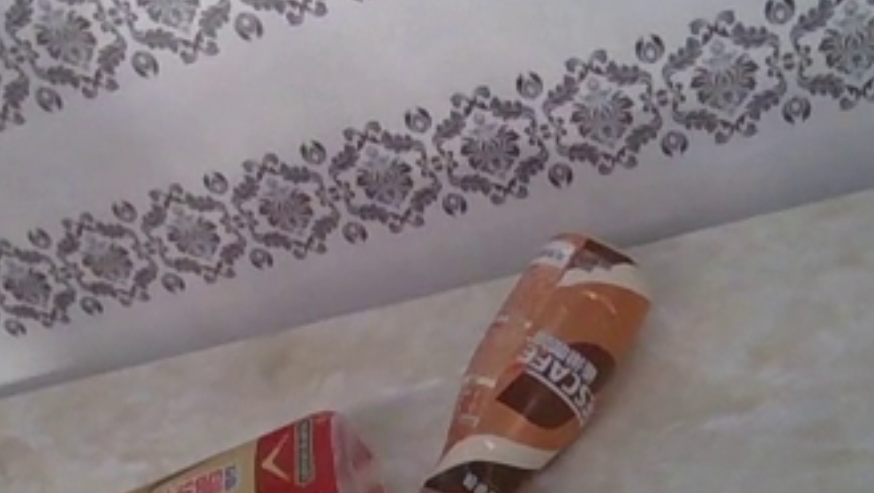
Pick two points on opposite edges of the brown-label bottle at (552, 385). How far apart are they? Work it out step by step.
True size ≈ 5.7 cm
Edge pixels: (481, 342), (592, 410)
Size in pixels = √((592 - 481)² + (410 - 342)²) = 130 px
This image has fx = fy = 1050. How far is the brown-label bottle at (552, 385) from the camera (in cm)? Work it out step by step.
Distance from the camera = focal length · true size / size in pixels = 1050 · 5.7 / 130 = 46.0 cm
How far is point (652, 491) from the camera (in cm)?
44.0
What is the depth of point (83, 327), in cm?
66.2
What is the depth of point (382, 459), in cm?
51.7
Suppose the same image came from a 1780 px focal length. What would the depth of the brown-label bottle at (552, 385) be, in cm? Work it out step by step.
Distance from the camera = focal length · true size / size in pixels = 1780 · 5.7 / 130 = 78.0 cm
